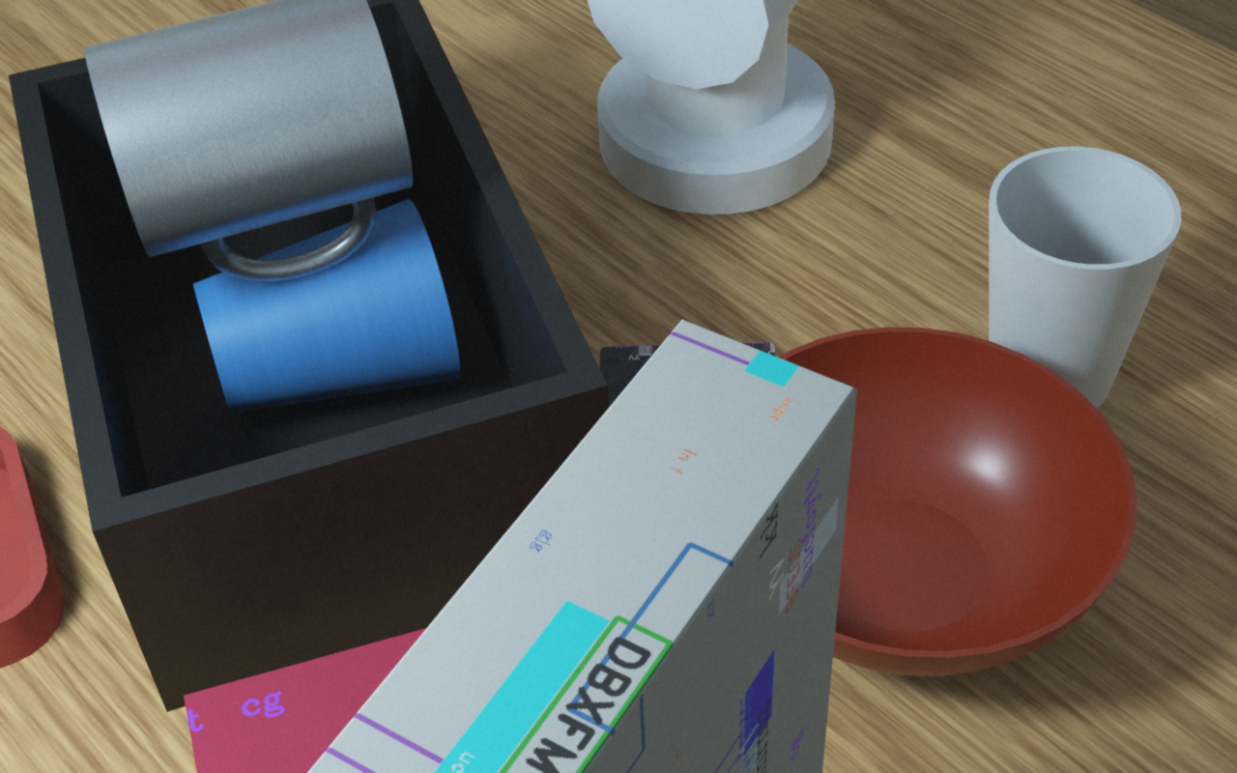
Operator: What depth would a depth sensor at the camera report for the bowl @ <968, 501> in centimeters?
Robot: 77.2
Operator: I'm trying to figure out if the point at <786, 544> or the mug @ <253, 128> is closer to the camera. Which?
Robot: point at <786, 544>
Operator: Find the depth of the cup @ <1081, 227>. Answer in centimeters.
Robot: 80.3
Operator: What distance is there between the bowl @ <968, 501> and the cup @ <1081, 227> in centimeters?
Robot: 14.2
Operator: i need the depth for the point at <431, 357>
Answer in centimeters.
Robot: 79.0
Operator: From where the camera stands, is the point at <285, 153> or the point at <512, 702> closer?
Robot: point at <512, 702>
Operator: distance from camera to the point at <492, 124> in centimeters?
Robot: 98.2
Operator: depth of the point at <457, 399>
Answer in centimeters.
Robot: 83.1
